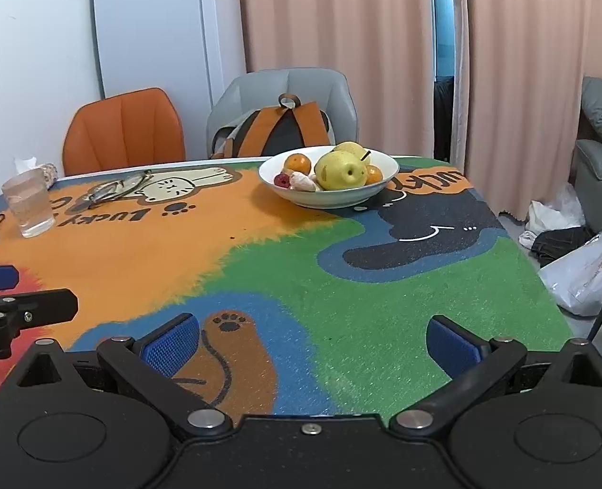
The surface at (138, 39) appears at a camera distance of 109.7 cm.
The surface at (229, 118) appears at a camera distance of 103.0 cm.
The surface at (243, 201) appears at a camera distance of 51.7 cm.
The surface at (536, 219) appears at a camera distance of 164.4 cm.
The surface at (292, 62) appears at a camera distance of 154.1 cm.
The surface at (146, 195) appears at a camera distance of 57.9 cm.
